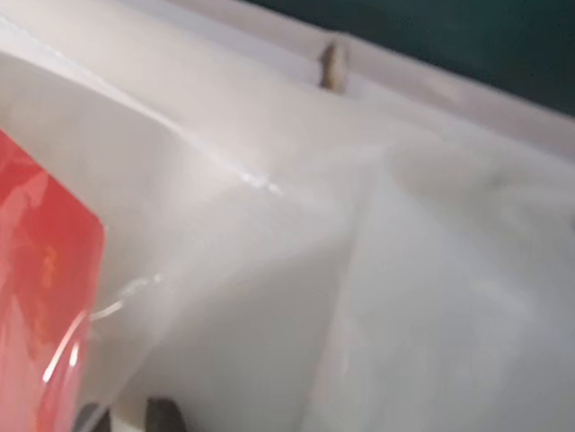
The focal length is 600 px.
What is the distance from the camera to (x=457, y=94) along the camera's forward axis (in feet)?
0.237

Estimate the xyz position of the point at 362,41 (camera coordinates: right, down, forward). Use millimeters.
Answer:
(9, -20, 77)

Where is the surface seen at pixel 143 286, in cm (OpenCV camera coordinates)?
(-2.4, 1.1, 10.0)

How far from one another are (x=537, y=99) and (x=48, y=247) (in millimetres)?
82

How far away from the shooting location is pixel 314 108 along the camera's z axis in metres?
0.079

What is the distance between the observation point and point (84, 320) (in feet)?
0.358

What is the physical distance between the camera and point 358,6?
0.076m

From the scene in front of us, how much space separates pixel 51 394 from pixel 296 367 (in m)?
0.057

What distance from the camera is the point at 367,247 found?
0.263 ft

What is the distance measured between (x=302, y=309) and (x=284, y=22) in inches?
1.39

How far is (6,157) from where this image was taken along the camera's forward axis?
0.111 meters

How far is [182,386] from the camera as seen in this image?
0.331 ft

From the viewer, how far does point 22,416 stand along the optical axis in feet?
0.417

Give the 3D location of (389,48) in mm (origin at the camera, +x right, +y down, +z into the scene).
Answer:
(11, -19, 75)

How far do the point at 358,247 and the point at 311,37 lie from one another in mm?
25

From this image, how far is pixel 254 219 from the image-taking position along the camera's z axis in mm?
87
